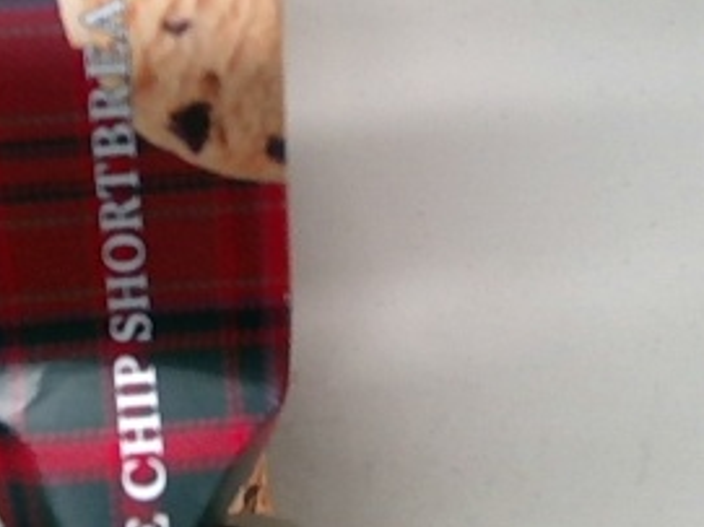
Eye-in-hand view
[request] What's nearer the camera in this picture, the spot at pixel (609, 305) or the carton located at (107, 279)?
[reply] The carton located at (107, 279).
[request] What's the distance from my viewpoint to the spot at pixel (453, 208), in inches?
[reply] Around 7.9 in.
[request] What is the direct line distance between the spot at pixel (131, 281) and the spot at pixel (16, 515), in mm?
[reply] Around 28 mm.
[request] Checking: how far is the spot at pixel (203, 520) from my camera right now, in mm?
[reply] Around 111 mm.
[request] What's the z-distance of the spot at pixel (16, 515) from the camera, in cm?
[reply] Around 10.8 cm.
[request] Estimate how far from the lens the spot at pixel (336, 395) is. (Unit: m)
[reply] Around 0.206 m.
